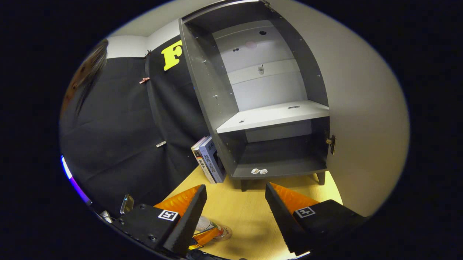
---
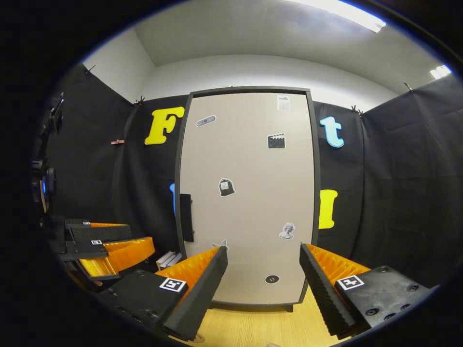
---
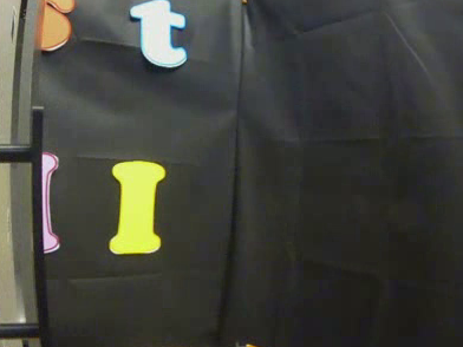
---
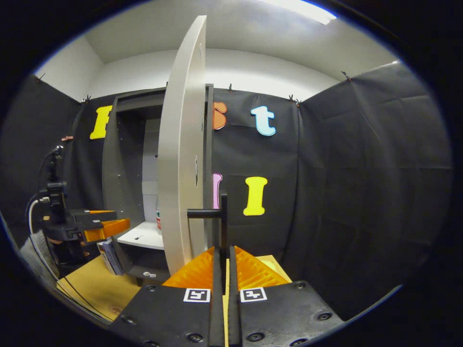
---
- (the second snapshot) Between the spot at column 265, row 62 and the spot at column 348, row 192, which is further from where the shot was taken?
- The spot at column 265, row 62 is the farther one.
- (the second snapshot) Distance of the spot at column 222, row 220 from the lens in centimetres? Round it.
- That's 37 centimeters.
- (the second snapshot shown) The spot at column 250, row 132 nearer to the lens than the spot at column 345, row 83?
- yes
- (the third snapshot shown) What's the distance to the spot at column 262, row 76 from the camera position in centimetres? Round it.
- Its depth is about 124 centimeters.
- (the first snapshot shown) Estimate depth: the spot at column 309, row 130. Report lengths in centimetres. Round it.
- Its depth is about 50 centimeters.
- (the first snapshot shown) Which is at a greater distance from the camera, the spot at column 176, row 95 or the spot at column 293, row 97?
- It would be the spot at column 176, row 95.
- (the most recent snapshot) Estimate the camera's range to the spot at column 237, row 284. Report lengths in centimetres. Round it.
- About 6 centimeters from the camera.
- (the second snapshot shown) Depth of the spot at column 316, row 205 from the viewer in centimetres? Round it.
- 32 centimeters from the camera.
